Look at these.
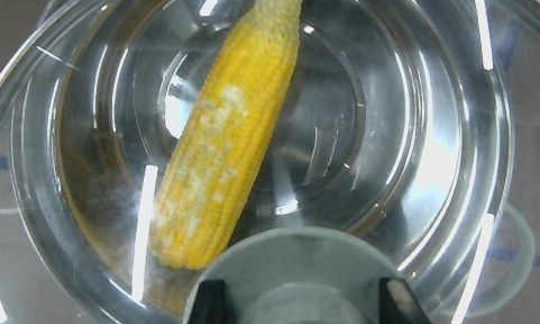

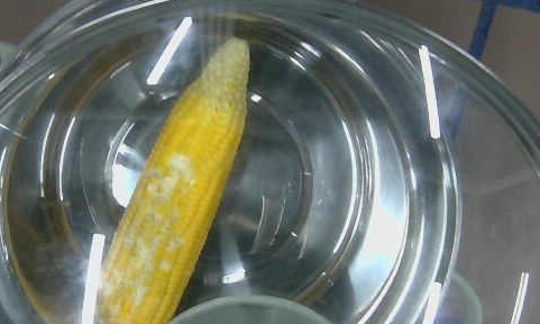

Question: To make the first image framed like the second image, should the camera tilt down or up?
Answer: up

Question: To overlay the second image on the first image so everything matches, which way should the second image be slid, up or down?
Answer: up

